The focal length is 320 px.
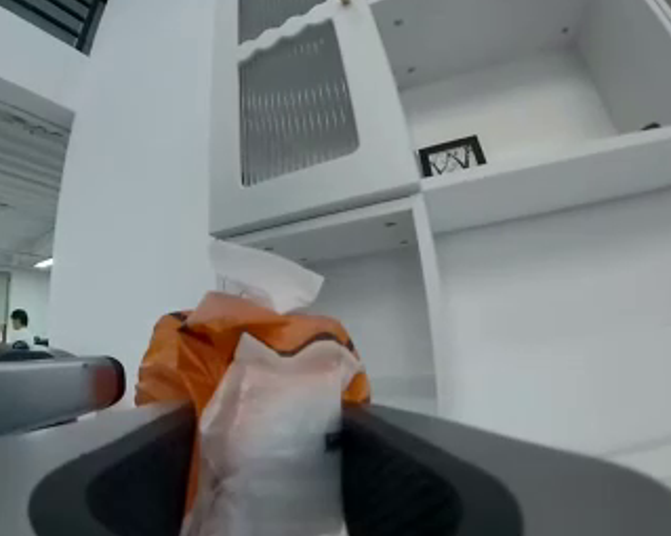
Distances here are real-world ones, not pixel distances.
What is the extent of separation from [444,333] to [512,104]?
0.477 meters

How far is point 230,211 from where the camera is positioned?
16.64 inches

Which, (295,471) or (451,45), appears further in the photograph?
(451,45)

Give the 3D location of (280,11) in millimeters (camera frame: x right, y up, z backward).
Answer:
(-81, 440, -438)

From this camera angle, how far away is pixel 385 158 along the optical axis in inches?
13.78

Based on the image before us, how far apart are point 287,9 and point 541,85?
49.2 centimetres

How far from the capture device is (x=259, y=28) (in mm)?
450

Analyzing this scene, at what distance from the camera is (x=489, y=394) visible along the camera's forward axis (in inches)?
20.29

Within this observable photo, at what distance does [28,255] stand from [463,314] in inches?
227.76

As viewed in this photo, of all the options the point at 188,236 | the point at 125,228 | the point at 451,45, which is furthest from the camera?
the point at 125,228

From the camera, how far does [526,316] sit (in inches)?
20.05

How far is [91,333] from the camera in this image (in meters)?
0.931

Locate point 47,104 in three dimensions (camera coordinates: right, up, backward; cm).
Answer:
(-152.9, 86.9, -114.3)

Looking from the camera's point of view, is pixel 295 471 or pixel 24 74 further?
pixel 24 74

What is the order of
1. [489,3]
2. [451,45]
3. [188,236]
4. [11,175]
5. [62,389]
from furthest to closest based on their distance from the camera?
[11,175], [188,236], [451,45], [489,3], [62,389]

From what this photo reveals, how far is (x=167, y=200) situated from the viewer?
2.720 feet

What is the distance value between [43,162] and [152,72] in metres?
1.856

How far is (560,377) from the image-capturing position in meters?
0.478

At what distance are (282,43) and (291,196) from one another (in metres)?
0.274

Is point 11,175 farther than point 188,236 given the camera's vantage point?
Yes

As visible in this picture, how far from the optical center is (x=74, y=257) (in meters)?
1.049

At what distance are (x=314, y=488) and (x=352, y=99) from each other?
39.8cm

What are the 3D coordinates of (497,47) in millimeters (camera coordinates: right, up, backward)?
(322, 406, -499)
